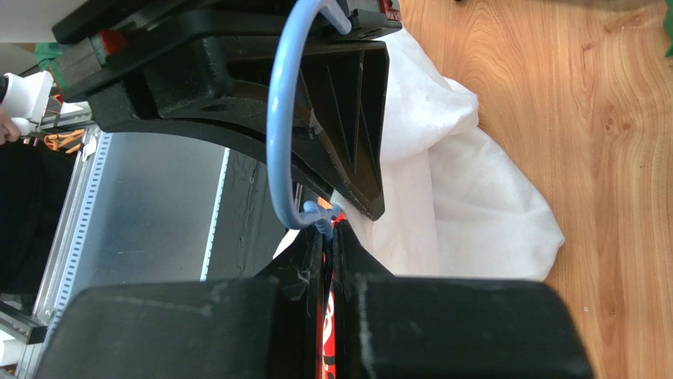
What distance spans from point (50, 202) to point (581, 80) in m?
0.994

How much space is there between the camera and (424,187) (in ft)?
0.847

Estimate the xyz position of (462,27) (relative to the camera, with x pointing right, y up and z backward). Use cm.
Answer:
(13.7, 17.0, -35.4)

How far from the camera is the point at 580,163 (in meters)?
0.274

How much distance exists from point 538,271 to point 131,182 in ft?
2.022

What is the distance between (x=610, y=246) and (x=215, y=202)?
43.2 centimetres

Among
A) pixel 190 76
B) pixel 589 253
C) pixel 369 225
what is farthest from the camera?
pixel 589 253

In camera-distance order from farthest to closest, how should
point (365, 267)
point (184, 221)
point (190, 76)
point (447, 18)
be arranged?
point (184, 221)
point (447, 18)
point (365, 267)
point (190, 76)

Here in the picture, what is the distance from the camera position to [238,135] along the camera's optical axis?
11.0 centimetres

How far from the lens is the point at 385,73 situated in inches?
5.78

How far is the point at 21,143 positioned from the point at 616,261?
1.093 meters

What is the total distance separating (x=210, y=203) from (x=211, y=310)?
0.471 metres

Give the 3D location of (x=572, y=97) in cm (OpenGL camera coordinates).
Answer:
(20.6, 7.8, -28.8)

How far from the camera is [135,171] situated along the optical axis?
0.593 meters

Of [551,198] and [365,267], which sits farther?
[551,198]

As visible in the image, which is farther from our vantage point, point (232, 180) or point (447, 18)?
point (232, 180)

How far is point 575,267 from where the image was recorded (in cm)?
26.0

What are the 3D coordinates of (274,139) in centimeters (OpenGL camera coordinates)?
(-1.3, 1.1, -7.4)

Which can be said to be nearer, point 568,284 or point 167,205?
point 568,284

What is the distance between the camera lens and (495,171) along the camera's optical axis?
273 mm

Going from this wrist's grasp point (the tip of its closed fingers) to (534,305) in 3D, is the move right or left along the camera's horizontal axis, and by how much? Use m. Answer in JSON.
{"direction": "right", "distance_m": 0.020}

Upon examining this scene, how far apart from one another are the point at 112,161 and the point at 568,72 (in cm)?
71.8

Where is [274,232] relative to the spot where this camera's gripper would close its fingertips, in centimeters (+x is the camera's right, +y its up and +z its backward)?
(-6.9, -3.6, -26.2)

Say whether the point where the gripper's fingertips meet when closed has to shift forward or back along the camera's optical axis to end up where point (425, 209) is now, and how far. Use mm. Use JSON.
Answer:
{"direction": "forward", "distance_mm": 105}

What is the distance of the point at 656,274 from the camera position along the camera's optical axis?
0.777ft

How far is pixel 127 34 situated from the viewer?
0.078 m

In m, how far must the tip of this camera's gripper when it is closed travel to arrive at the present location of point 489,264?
0.165
